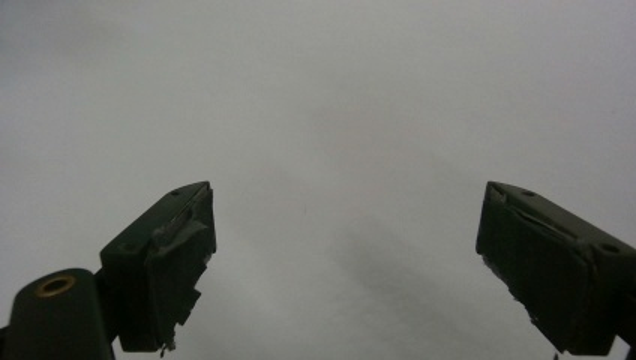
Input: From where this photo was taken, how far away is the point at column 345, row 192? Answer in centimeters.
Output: 16.8 centimeters
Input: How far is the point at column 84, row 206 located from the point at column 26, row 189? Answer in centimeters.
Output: 4.2 centimeters
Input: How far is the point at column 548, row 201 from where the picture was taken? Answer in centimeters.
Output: 8.0 centimeters
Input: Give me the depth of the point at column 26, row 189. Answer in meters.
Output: 0.188 meters
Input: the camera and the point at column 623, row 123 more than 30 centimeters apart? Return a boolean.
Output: false
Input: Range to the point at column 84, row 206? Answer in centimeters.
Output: 17.9 centimeters
